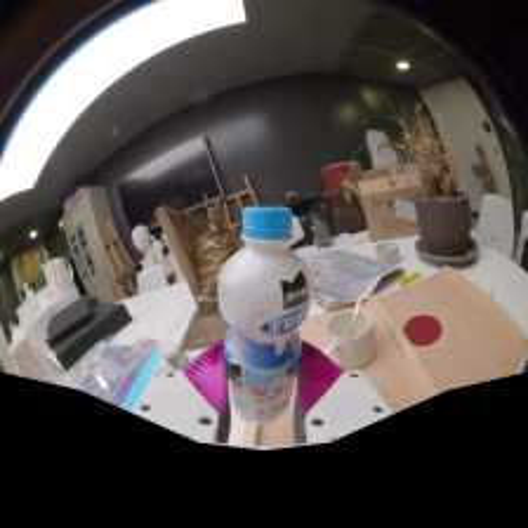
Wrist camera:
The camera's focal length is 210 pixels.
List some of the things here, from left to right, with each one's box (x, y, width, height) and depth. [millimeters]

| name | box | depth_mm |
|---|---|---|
| black television | [116, 137, 108, 94] | 2268 |
| white mug | [325, 309, 52, 61] | 281 |
| cardboard box | [358, 172, 66, 68] | 732 |

